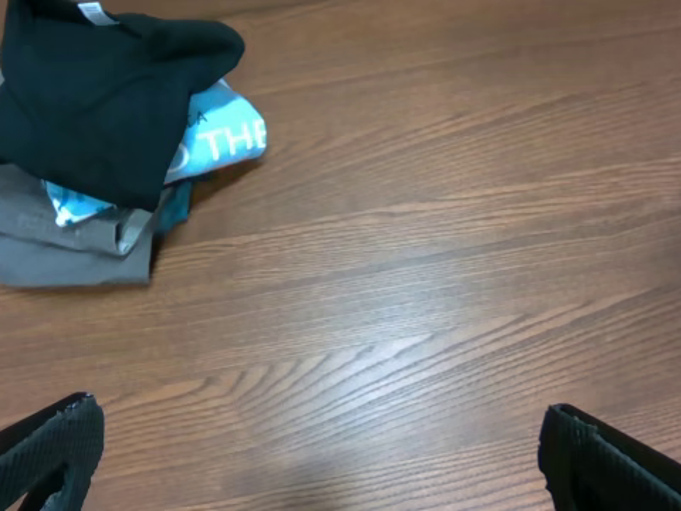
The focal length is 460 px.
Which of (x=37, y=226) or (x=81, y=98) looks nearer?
(x=81, y=98)

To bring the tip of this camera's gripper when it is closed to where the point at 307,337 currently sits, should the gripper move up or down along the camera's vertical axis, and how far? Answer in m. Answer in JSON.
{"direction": "down", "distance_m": 0.057}

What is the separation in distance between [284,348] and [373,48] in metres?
0.452

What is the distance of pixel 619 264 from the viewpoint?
0.550m

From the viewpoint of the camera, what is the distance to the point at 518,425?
48.0 centimetres

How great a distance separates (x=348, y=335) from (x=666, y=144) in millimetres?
493

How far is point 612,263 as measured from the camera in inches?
21.63

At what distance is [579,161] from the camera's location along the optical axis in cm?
60.4

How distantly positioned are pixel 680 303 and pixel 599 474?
1.870 feet

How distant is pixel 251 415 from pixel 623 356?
1.332ft

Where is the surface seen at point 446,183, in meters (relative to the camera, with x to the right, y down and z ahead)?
(0.133, -0.091, 0.589)

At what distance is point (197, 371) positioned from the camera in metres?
0.495

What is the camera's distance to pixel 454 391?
1.614 ft

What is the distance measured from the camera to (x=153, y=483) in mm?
452

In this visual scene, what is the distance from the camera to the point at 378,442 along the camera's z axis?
0.471 metres

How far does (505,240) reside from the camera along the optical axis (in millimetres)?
559

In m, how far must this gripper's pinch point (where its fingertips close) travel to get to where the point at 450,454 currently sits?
0.424

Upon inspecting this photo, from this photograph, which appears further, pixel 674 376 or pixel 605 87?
pixel 605 87

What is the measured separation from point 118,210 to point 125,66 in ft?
0.482

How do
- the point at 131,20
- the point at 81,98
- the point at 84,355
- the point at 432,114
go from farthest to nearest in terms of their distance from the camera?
the point at 432,114 > the point at 84,355 > the point at 131,20 > the point at 81,98

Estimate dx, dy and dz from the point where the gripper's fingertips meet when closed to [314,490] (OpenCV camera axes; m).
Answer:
(-0.022, 0.199, 0.358)

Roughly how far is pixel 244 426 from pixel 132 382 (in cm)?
13.2

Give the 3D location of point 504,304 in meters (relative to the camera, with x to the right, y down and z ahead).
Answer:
(0.185, 0.056, 0.529)

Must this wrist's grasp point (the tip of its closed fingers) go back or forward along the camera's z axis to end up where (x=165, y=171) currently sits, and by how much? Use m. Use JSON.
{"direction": "forward", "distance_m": 0.346}

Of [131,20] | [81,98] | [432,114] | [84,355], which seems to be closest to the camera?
[81,98]

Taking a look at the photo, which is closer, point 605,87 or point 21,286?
point 21,286

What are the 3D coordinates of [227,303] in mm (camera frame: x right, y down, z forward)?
(-130, 54, 524)
